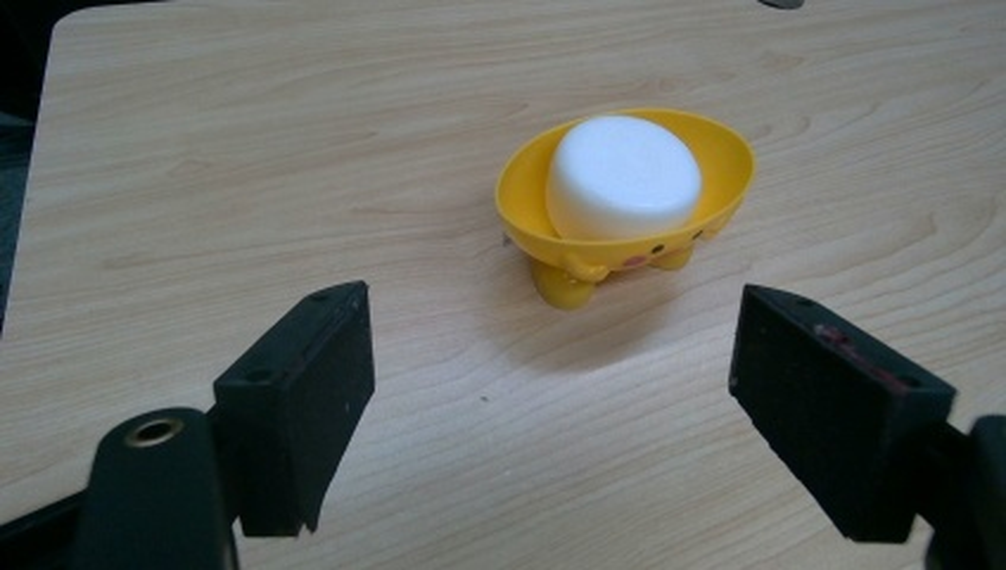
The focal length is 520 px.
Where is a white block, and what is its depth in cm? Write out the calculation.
Pixel: (622, 179)
Opposite edges: (549, 176), (701, 176)
Apparent size = 701 - 549 = 152 px
Real size ≈ 6.4 cm
Distance = focal length * real size / apparent size = 520 * 6.4 / 152 = 21.9 cm
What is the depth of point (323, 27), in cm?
36.4
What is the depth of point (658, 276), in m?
0.264
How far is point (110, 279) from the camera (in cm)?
23.6
